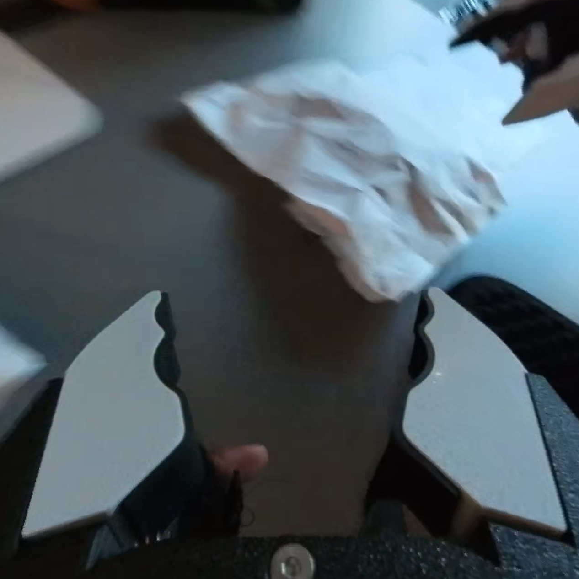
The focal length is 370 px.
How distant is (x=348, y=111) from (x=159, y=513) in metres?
0.333

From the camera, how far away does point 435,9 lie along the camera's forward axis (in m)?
2.191

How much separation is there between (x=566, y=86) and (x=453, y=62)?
346mm

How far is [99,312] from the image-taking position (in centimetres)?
22.6

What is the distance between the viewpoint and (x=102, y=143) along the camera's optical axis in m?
0.292

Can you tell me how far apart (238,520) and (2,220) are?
0.234 metres

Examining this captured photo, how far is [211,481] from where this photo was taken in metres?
0.193

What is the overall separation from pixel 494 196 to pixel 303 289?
0.656ft

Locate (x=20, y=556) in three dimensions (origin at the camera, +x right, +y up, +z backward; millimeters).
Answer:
(-40, -40, -53)

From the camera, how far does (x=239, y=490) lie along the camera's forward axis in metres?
0.193

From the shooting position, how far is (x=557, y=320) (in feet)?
0.947

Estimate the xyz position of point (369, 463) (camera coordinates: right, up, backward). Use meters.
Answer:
(0.049, -0.107, -0.218)

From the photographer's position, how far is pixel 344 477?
0.691ft

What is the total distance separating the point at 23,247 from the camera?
235 millimetres

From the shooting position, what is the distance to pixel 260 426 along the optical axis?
215mm

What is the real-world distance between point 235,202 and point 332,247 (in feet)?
0.283

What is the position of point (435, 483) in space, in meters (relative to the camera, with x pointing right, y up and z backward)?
(0.026, -0.034, -0.062)
